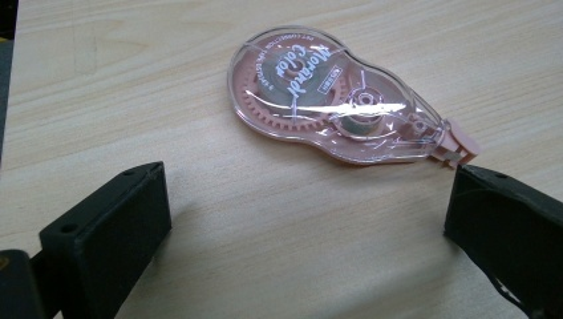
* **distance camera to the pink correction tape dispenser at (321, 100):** 10.5 centimetres.
